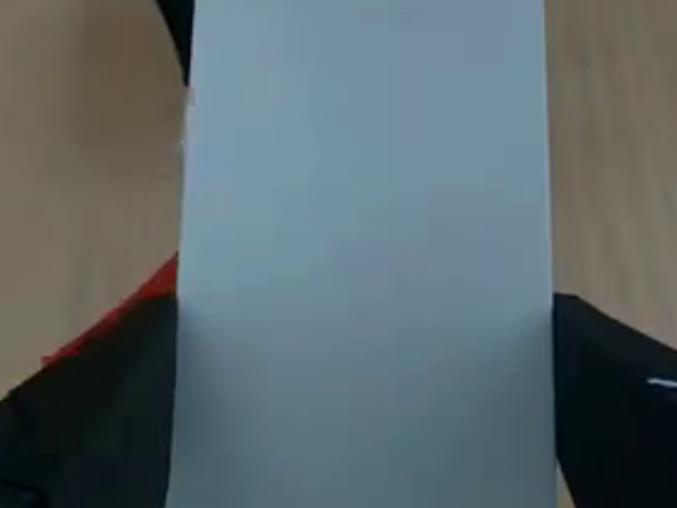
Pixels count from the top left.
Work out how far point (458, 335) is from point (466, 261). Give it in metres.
0.009 m
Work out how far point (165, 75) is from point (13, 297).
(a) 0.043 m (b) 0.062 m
(b) 0.062 m
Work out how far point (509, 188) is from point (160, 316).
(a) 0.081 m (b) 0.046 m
(b) 0.046 m
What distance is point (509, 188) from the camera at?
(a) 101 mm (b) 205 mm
(a) 101 mm
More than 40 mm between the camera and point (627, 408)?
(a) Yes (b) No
(a) Yes
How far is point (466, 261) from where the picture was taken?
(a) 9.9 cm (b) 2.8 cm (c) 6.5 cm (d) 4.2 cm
(a) 9.9 cm
